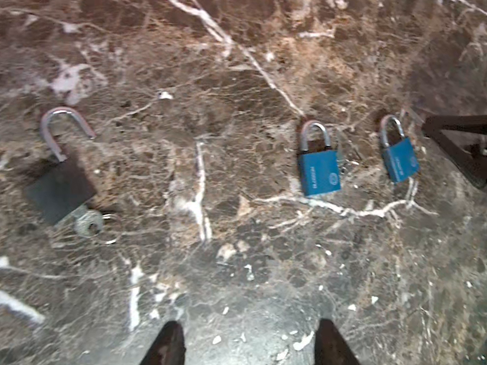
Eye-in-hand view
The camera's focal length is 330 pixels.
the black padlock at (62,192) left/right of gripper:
left
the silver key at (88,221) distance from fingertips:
15.9 centimetres
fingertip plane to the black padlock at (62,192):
11.2 centimetres
